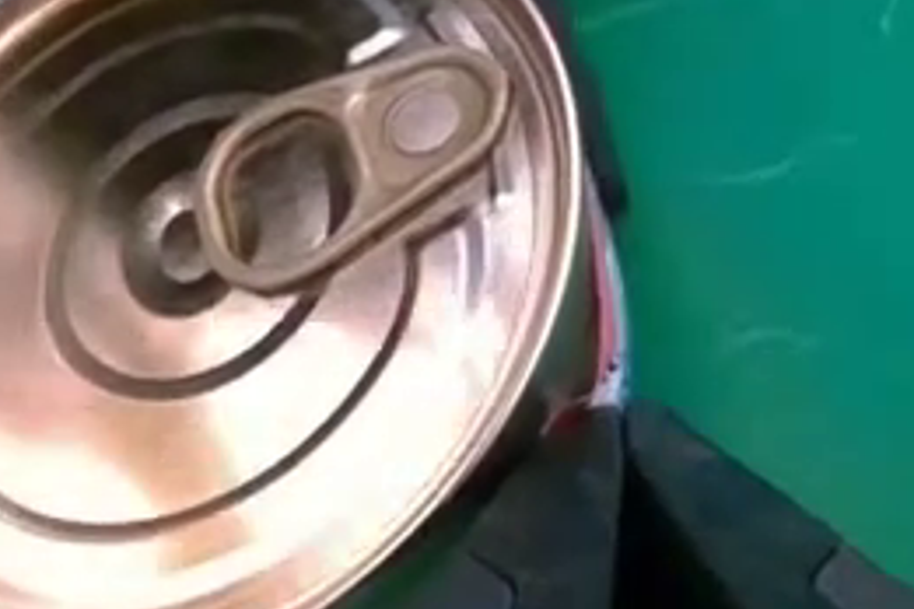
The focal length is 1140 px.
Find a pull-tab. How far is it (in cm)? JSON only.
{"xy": [411, 113], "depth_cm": 11.5}
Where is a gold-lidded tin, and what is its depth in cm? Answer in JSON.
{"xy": [110, 456], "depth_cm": 11.0}
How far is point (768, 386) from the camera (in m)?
0.137
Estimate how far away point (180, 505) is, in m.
0.105
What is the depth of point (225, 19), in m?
0.126
